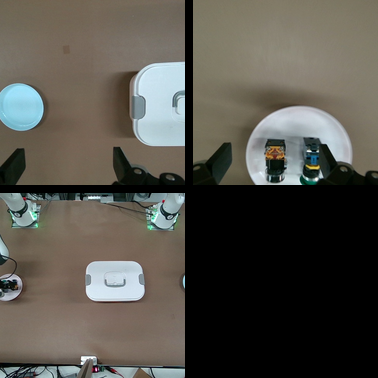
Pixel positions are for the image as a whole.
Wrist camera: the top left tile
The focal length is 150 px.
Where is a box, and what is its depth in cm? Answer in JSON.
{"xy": [170, 104], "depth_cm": 40.7}
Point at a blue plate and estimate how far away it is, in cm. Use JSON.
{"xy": [19, 107], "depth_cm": 58.3}
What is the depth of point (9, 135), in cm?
60.4
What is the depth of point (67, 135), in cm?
59.3
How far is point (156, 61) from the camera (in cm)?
54.1
